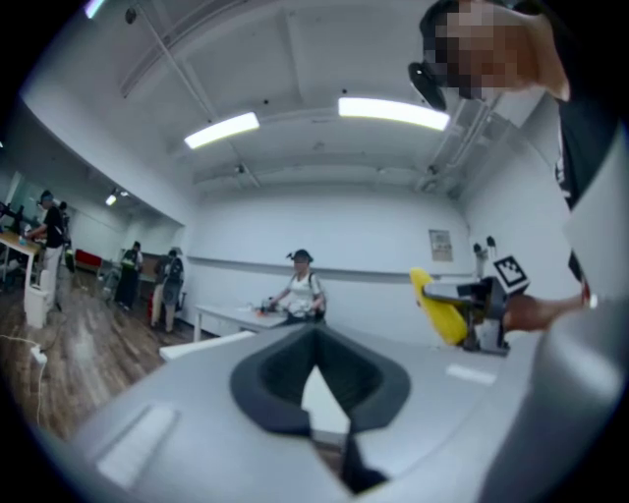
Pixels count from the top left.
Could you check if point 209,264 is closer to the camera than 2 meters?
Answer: No
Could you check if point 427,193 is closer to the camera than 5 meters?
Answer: Yes
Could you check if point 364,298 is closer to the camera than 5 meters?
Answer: Yes
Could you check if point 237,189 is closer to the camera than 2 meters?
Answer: No
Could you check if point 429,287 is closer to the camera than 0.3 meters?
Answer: Yes
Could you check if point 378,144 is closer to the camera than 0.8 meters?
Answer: No
